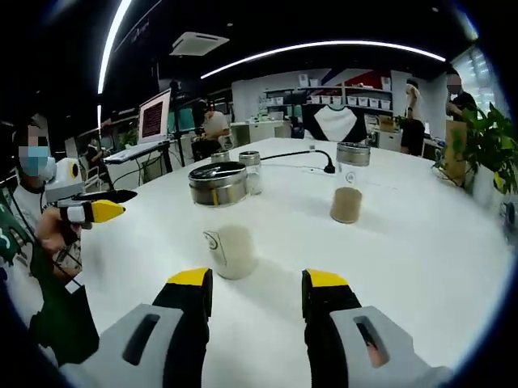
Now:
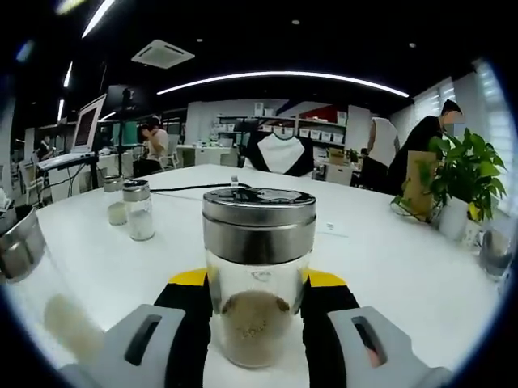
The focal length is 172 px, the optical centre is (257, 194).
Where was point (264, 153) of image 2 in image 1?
[321, 124]
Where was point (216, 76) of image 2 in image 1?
[254, 54]
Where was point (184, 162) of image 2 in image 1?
[238, 139]
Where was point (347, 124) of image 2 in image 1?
[392, 90]
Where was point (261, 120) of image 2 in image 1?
[308, 91]
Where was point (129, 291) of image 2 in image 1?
[260, 223]
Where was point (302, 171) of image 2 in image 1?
[356, 139]
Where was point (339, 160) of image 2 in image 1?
[389, 127]
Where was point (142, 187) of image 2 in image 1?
[254, 156]
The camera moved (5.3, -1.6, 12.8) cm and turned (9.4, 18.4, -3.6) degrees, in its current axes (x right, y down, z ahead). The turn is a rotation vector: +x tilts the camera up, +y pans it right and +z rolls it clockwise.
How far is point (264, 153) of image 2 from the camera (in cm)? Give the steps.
Same point in image 1: (321, 124)
Lens distortion: too large to triangulate
Depth ~ 112.0 cm
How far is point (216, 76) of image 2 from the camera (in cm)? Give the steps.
Same point in image 1: (254, 54)
Lens distortion: too large to triangulate
Depth ~ 316.4 cm
